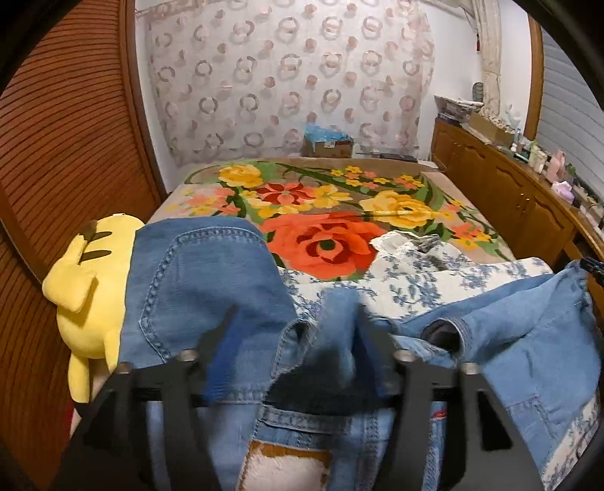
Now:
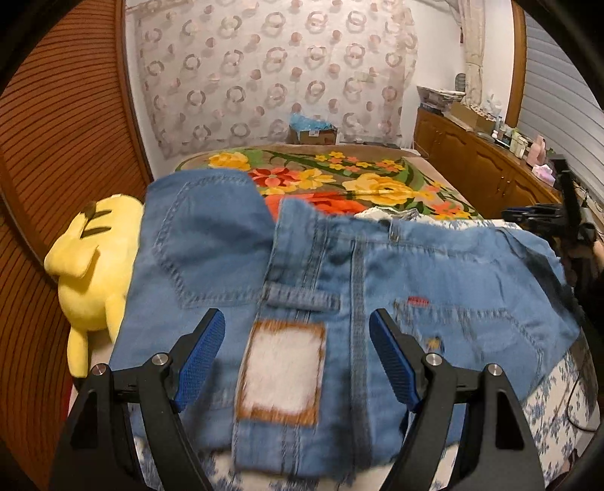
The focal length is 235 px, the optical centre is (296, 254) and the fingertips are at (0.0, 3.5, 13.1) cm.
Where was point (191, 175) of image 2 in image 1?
[182, 227]
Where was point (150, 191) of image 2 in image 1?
[136, 240]
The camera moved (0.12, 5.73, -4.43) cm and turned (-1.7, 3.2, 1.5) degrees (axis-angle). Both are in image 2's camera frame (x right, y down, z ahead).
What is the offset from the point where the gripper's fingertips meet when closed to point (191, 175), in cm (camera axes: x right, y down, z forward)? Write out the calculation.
Same point in image 1: (182, 227)
Lens distortion: too large to triangulate
Depth ≈ 22.4 cm
Right of the camera ≈ -11.3 cm
Down from the camera ≈ -8.5 cm
From the fingertips = (right, down, depth) − fingertips = (-11.3, -8.5, 22.4) − (0.0, 3.5, 13.1) = (-11.3, -12.0, 9.3) cm
Between the fingers? no
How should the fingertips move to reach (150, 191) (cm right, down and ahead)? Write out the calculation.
Same point in image 1: (136, 240)
Lens distortion: too large to triangulate
Depth ≈ 22.5 cm
Right of the camera ≈ -16.9 cm
Down from the camera ≈ -7.3 cm
From the fingertips = (right, down, depth) − fingertips = (-16.9, -7.3, 22.5) − (0.0, 3.5, 13.1) = (-16.9, -10.8, 9.4) cm
Between the fingers? no
